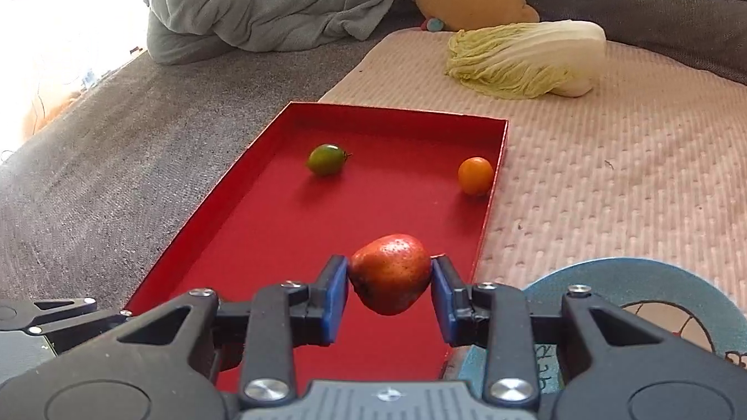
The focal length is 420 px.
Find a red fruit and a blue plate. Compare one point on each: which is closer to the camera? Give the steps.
Red fruit: at (389, 274), depth ≈ 13.1 cm
Blue plate: at (722, 320), depth ≈ 19.1 cm
Compare the depths: 13.1 < 19.1
Closer: red fruit
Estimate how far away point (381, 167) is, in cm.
39.8
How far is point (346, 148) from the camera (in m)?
0.426
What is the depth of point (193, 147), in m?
0.501
